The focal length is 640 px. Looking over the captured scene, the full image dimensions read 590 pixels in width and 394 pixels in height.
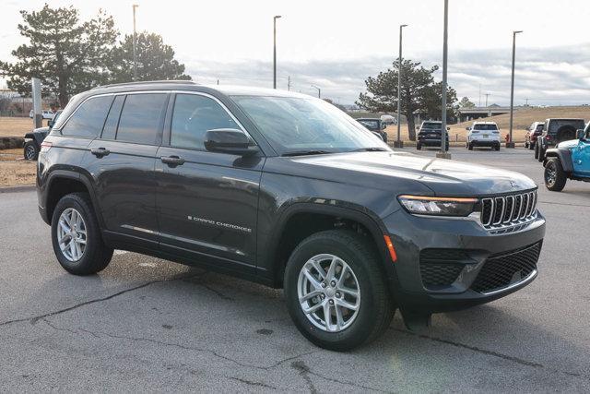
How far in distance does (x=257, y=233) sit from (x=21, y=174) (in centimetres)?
1308

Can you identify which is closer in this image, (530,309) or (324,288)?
(324,288)

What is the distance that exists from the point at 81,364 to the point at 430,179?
2.45m

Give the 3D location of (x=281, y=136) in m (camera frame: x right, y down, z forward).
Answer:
(-0.10, -0.46, 4.81)

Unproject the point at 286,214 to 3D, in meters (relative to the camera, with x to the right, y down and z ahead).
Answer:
(-0.06, 0.12, 4.34)

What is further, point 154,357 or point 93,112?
point 93,112

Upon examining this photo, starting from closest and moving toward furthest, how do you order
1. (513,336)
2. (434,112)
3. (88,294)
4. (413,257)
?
(413,257) < (513,336) < (88,294) < (434,112)

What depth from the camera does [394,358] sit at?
13.6 ft

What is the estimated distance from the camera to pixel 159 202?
17.1ft

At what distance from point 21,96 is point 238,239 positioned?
5403 cm

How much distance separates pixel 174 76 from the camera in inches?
2571

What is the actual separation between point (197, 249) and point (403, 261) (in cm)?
180

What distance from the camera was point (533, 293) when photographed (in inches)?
223

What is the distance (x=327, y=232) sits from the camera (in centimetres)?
424

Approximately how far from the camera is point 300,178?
4.33 meters

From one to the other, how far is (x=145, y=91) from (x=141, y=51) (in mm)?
63128

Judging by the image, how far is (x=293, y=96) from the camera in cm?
562

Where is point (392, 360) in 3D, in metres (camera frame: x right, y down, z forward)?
(0.62, 1.04, 4.10)

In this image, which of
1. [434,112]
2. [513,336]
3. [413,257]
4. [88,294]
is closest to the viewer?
[413,257]

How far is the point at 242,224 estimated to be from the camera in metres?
4.63

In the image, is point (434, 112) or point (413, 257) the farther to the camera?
point (434, 112)

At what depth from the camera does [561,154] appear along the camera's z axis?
1368 cm

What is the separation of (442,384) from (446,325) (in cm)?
112
